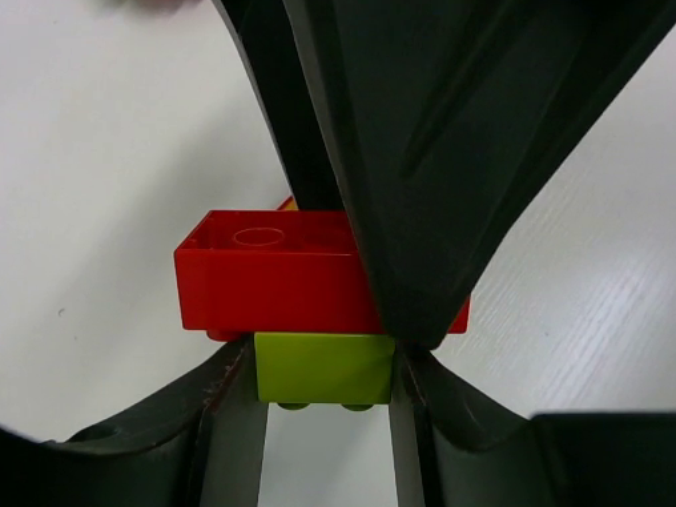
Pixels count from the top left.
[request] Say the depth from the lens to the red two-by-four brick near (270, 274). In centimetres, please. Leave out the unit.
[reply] 11.1
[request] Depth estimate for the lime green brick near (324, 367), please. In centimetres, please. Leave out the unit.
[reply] 11.8
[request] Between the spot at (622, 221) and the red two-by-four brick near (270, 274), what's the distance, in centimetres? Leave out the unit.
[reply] 28.1
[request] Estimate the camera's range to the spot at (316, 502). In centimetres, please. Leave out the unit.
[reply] 29.2
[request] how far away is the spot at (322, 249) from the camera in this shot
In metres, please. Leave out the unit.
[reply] 0.113
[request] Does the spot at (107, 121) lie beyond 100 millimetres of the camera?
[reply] yes
